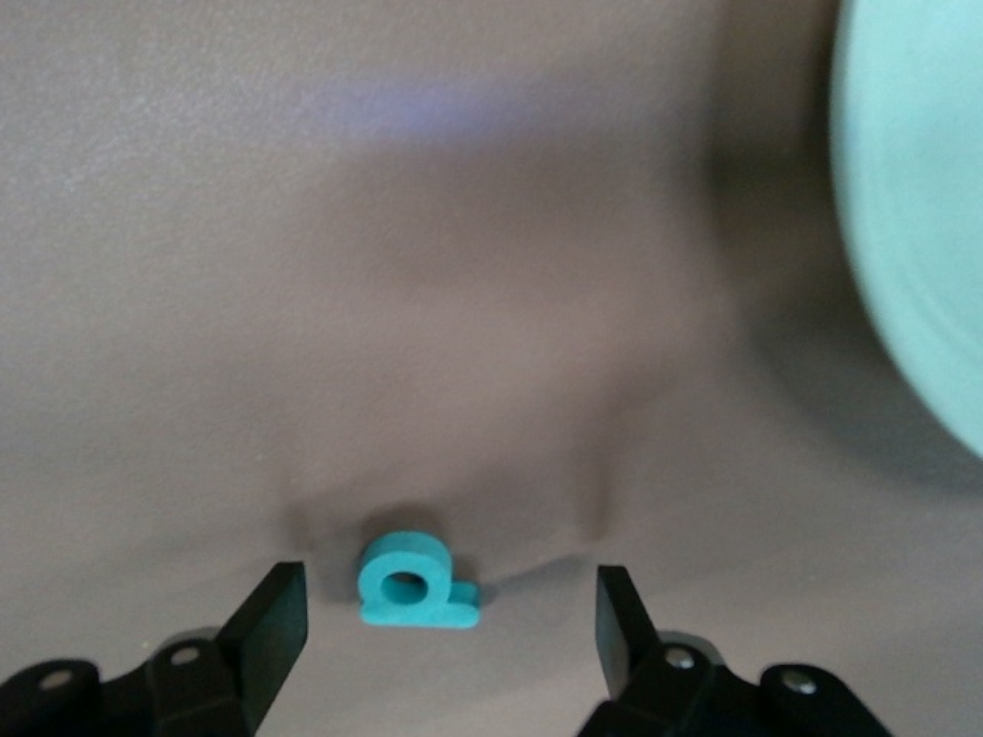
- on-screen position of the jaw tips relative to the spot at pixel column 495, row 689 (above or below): above
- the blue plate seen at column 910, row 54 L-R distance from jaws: 90 mm right
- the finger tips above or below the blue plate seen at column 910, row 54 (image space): below
